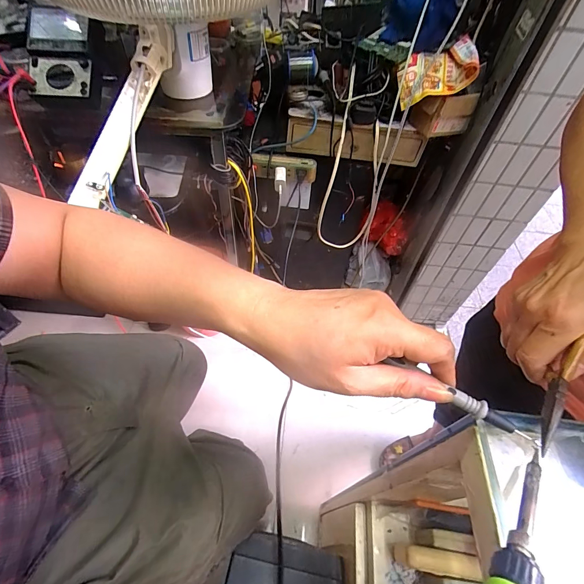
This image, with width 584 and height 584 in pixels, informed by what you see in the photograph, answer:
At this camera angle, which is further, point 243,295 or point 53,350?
point 53,350

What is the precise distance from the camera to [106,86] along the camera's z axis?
0.770 metres

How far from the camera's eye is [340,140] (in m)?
0.798

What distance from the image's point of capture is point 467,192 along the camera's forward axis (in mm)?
855

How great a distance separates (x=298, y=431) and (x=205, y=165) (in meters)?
0.854

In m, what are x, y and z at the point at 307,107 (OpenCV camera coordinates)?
(0.038, -0.441, 0.786)

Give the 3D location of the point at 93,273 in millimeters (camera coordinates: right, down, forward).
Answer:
(-174, -16, 287)

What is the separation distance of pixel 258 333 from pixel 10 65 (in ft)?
2.807

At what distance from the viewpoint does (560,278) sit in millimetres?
260

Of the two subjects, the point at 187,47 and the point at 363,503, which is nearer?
the point at 363,503

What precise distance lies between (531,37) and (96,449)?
0.993 meters

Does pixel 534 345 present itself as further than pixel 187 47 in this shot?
No

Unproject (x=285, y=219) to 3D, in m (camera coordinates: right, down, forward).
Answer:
(-0.021, -0.231, 1.044)

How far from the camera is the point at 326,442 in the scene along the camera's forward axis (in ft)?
3.508

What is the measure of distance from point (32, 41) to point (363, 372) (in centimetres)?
81.2

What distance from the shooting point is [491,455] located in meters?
0.223

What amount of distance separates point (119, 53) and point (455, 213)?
90.7 centimetres

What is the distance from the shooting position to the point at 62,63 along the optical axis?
0.595 m

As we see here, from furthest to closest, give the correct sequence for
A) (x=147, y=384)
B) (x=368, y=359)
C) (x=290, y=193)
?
(x=290, y=193) → (x=147, y=384) → (x=368, y=359)

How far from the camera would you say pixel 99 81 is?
762 mm

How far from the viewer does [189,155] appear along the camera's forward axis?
0.745 meters

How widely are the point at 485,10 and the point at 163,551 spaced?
1.110 meters

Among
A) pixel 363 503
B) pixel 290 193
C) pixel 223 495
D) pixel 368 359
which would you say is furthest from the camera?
pixel 290 193
